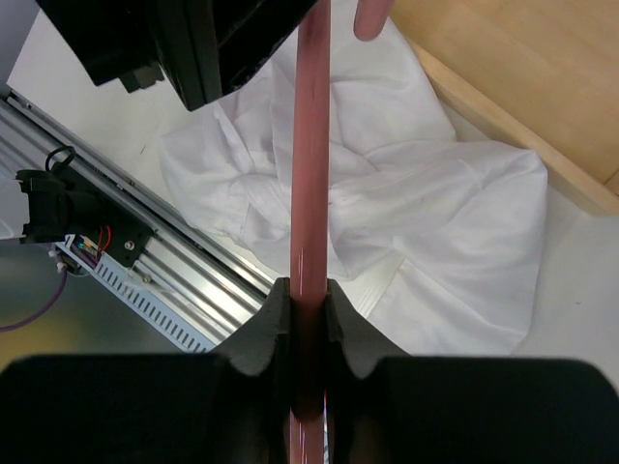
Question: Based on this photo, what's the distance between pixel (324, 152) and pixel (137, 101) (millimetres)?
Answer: Just about 523 mm.

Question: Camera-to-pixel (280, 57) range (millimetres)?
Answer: About 433 mm.

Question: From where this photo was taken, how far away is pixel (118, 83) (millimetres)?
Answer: Close to 552 mm.

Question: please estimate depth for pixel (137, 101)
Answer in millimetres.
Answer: Around 546 mm.

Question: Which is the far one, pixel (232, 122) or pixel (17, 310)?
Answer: Pixel (17, 310) is the more distant one.

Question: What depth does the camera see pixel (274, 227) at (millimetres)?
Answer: About 430 mm from the camera.

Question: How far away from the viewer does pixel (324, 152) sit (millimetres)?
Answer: Estimated at 124 mm.

